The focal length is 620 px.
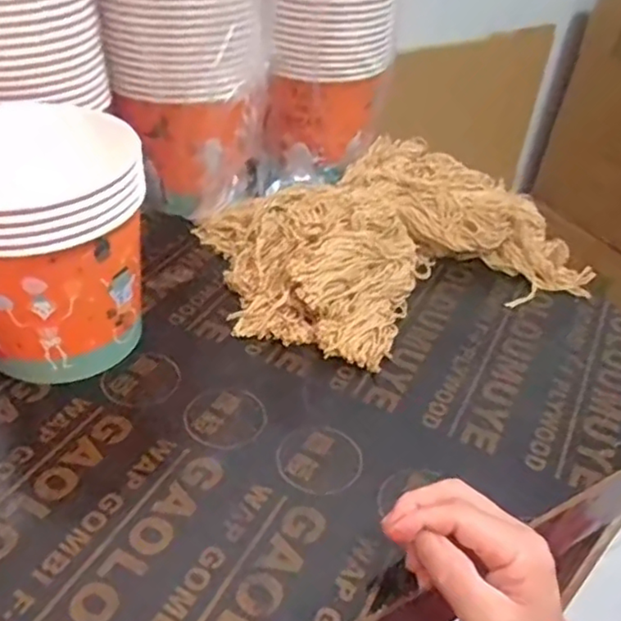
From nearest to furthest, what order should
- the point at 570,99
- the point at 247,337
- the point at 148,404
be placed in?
the point at 148,404, the point at 247,337, the point at 570,99

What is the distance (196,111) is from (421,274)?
0.890ft

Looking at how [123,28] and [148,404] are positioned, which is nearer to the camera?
[148,404]

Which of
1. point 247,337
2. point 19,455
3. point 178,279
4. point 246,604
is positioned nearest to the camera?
point 246,604

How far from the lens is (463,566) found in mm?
331

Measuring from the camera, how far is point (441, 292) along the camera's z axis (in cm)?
62.7

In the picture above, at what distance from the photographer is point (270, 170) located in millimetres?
763

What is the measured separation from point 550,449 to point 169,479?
0.934 feet

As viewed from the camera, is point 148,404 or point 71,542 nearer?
point 71,542

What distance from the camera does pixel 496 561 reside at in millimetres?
329

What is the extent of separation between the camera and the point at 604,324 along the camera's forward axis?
59.3 centimetres

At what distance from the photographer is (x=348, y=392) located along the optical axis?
1.663ft

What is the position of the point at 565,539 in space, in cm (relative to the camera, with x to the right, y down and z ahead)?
(24.0, 21.5, 57.2)

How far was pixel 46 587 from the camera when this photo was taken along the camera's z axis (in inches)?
14.18

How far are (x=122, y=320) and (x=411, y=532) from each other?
285 millimetres

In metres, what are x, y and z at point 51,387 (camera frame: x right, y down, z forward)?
(-0.209, 0.063, 0.494)

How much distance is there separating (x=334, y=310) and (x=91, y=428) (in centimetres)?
22.7

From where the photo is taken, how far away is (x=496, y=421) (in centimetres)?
49.1

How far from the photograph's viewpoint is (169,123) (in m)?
0.641

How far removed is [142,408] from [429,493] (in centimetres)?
23.9

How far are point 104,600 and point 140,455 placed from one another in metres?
0.112

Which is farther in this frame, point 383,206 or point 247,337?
point 383,206

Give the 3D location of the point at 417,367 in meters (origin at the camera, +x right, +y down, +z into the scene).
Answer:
(0.092, 0.050, 0.539)
